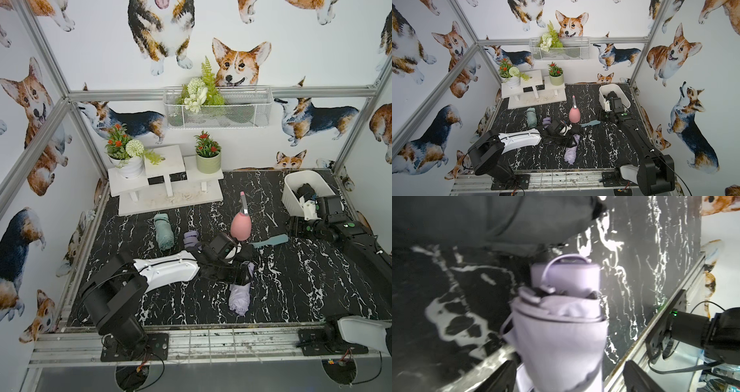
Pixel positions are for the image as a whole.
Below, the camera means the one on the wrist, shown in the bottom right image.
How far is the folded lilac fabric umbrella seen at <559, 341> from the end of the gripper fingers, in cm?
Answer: I'd put it at 3.3 cm.
